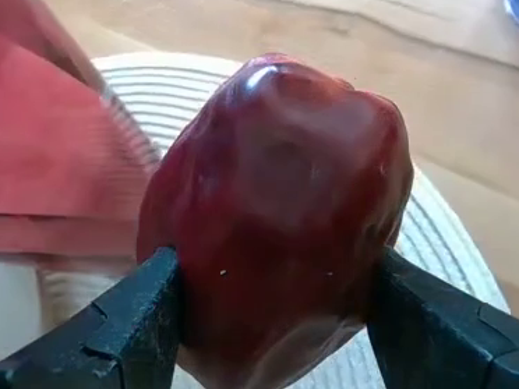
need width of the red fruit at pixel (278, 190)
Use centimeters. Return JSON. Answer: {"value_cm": 5.3}
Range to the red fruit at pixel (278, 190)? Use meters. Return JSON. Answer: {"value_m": 0.084}
